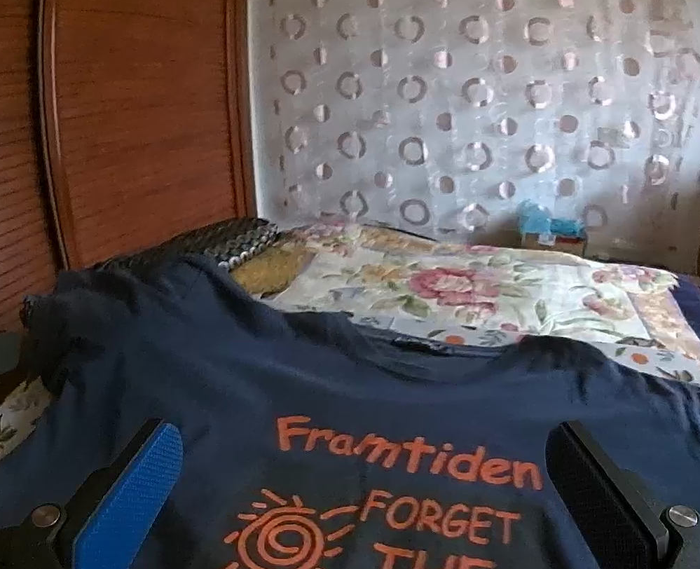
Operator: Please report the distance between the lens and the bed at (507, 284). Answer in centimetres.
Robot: 116.0 centimetres
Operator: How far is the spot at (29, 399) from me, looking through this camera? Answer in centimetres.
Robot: 31.8 centimetres
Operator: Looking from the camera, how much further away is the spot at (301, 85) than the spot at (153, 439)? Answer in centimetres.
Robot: 194.9 centimetres
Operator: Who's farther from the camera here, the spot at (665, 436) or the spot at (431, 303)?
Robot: The spot at (431, 303)
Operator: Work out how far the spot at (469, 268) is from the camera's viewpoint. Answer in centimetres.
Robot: 127.8 centimetres
